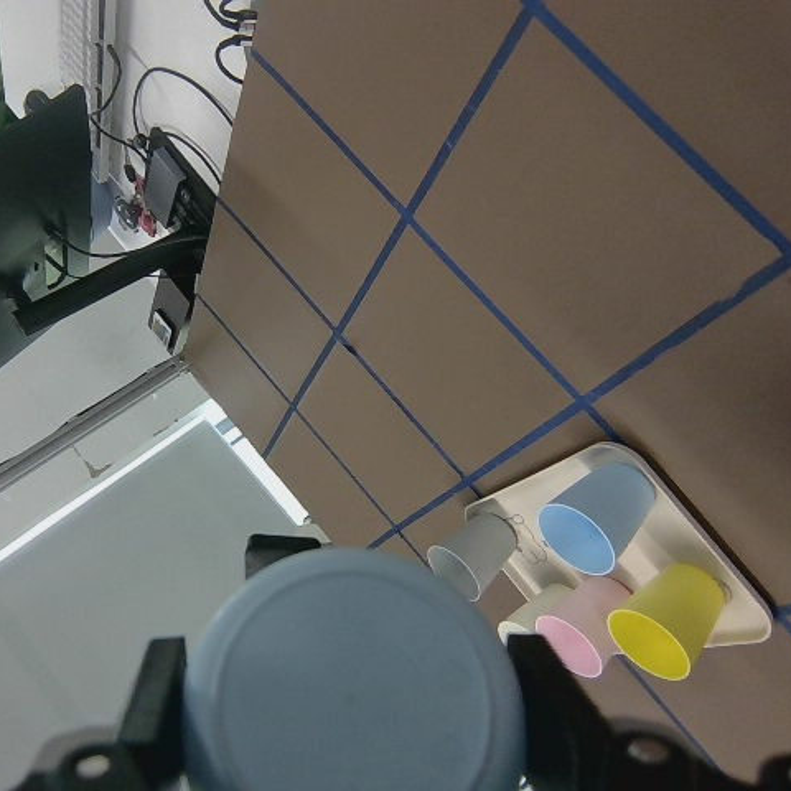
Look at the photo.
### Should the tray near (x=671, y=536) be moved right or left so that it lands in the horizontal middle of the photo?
left

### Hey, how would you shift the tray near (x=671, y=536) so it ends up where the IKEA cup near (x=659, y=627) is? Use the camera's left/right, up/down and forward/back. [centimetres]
left: 3.4, down: 6.7, back: 5.0

